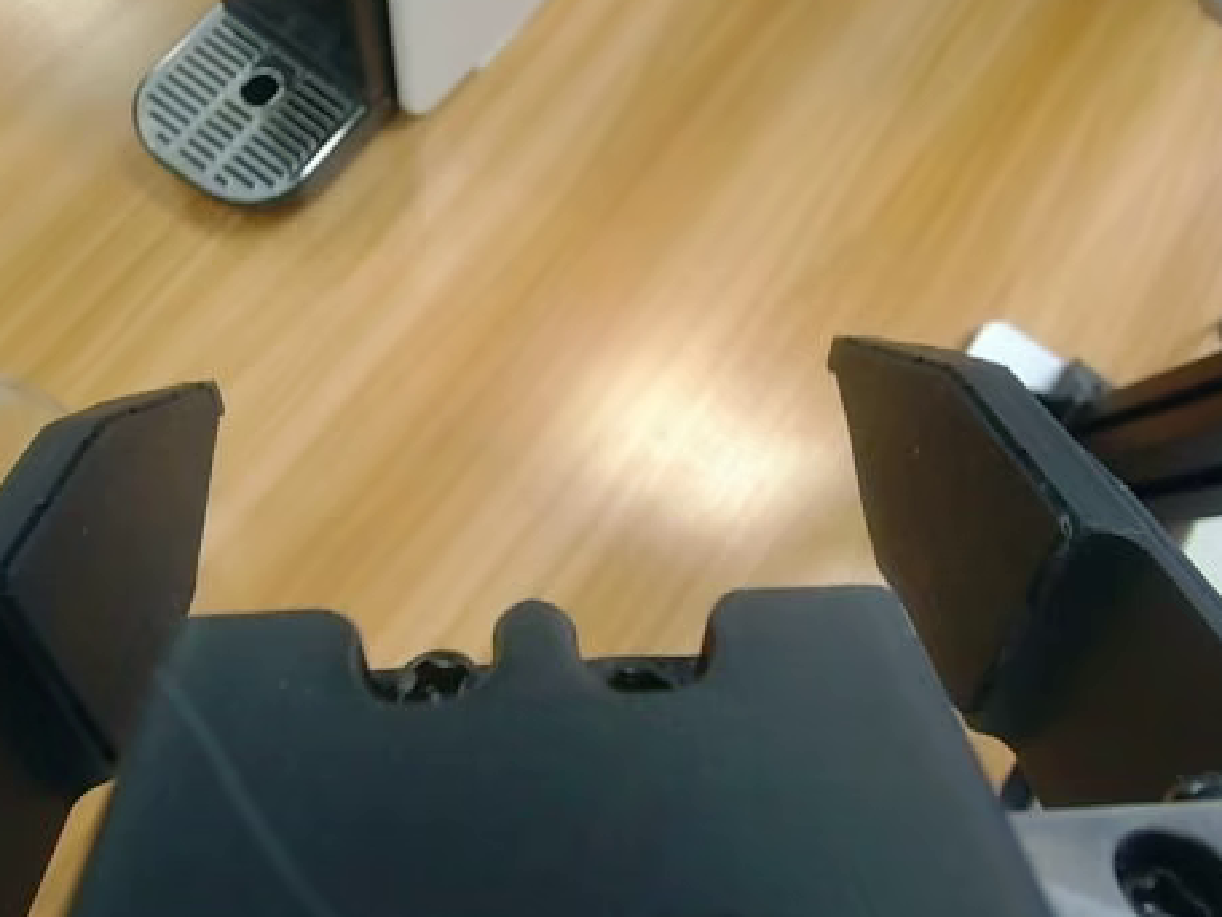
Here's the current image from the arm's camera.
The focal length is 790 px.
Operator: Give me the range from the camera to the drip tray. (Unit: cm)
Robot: 34 cm
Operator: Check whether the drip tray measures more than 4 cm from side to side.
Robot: yes
